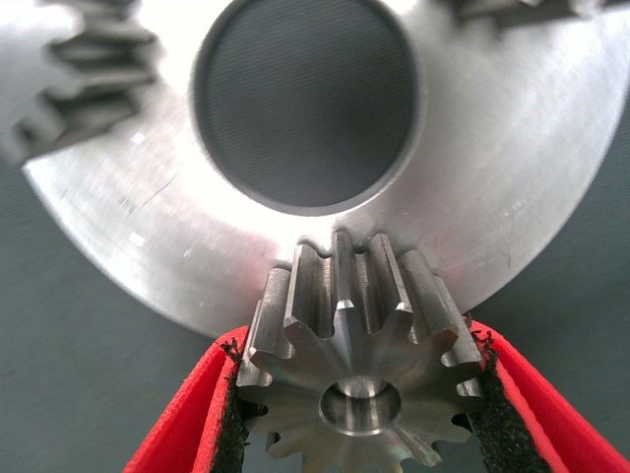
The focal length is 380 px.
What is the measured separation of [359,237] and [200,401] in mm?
50

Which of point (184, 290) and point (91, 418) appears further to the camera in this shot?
point (91, 418)

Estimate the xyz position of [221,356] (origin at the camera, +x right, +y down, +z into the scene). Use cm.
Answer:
(-2.1, 2.6, 8.0)

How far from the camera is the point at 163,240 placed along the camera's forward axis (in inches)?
3.71

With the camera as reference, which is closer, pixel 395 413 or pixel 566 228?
pixel 395 413

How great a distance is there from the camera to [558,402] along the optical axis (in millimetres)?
63

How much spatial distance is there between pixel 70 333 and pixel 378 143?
0.109 metres

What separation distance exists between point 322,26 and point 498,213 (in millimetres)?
58

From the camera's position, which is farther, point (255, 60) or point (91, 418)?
point (91, 418)

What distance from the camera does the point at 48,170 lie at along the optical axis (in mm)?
86

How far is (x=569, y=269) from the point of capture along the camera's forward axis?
0.105 m

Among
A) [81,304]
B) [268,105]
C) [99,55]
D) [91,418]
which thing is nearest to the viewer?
[99,55]

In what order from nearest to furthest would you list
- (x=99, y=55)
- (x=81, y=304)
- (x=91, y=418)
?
(x=99, y=55) → (x=81, y=304) → (x=91, y=418)

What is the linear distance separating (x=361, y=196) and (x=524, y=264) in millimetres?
45

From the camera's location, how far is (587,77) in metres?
0.077

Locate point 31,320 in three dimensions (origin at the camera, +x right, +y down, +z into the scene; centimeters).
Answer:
(-8.9, 2.7, 11.5)

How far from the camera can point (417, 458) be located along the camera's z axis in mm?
81

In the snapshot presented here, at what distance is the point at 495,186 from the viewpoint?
0.087 m

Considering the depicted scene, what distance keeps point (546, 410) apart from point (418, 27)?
7.4 cm

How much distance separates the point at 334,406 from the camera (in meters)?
0.081

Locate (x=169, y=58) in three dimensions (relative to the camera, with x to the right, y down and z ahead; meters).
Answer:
(-0.031, -0.036, 0.077)

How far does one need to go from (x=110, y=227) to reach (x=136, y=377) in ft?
0.194

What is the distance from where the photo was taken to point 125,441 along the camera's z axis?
137 millimetres
